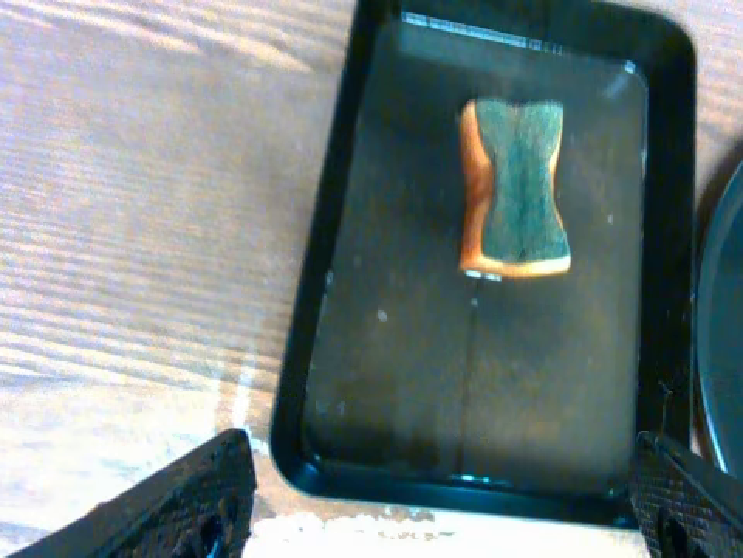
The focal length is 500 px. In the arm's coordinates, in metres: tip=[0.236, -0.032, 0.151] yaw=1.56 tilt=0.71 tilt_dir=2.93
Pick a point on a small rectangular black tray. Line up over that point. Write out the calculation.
Small rectangular black tray: pixel (472, 389)
Where the gripper would land: (388, 423)
Error right in the image ~ 0.042 m
Error up in the image ~ 0.016 m
Image right, in the arm's axes = (cos(yaw), sin(yaw)) = (cos(1.56), sin(1.56)) = (0.011, 1.000)
Image up, in the arm's axes = (-sin(yaw), cos(yaw)) = (-1.000, 0.011)
Move = error right * image right + error up * image up = 0.042 * (0.011, 1.000) + 0.016 * (-1.000, 0.011) = (-0.016, 0.042) m
Goal = tip + move = (0.236, -0.032) + (-0.016, 0.042) = (0.220, 0.010) m
Length of the move = sqrt((-0.016)**2 + 0.042**2) = 0.045 m
Already lined up (within 0.02 m)? 0.045 >= 0.02, so no
